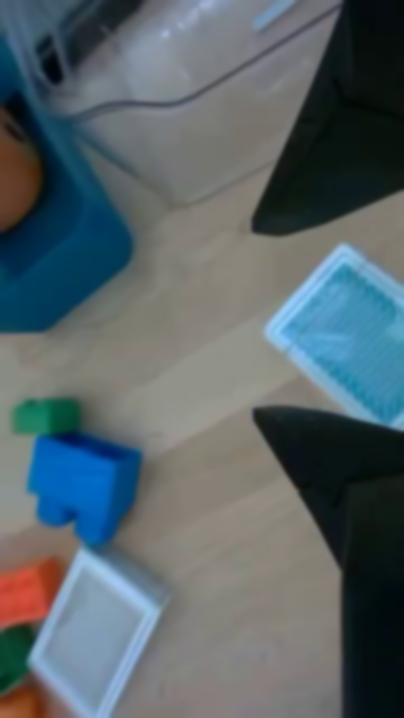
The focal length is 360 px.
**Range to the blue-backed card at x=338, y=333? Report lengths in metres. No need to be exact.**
0.21 m.

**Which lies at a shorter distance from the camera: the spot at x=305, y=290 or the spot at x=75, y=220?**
The spot at x=305, y=290.

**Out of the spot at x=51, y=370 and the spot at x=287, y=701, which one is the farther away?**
The spot at x=51, y=370.

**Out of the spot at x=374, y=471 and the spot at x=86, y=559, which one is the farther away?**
The spot at x=86, y=559.

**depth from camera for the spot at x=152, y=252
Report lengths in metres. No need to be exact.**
0.26 m.

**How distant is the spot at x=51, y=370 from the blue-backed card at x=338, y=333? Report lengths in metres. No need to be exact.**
0.21 m.

